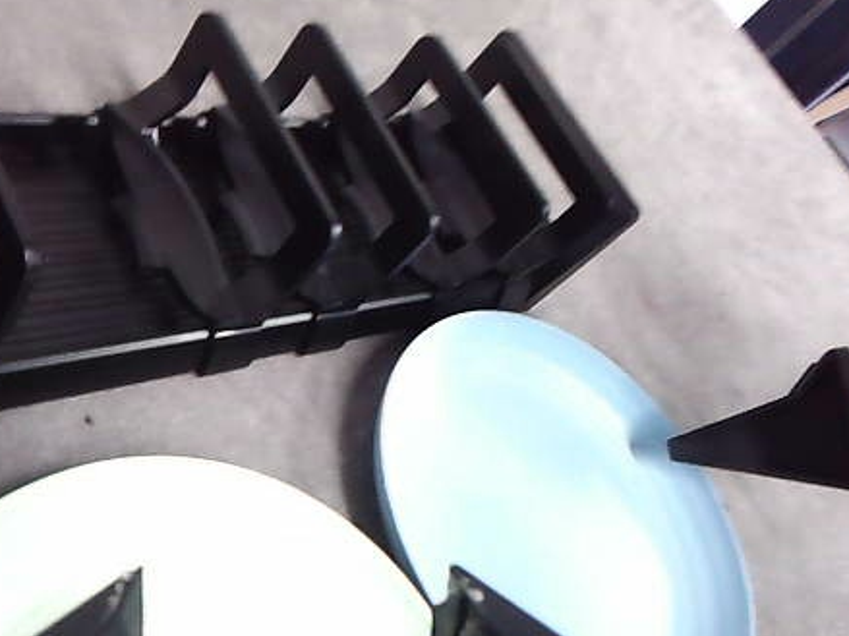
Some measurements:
<question>left or right of the gripper, the green plate @ 242,615?</question>
<answer>Left.</answer>
<question>What distance along the pointing axis separates the jaws from the green plate @ 242,615?</question>
<answer>14.3 cm.</answer>
<question>in the cam frame, jaws up or down toward the green plate @ 242,615</question>
<answer>Down.</answer>
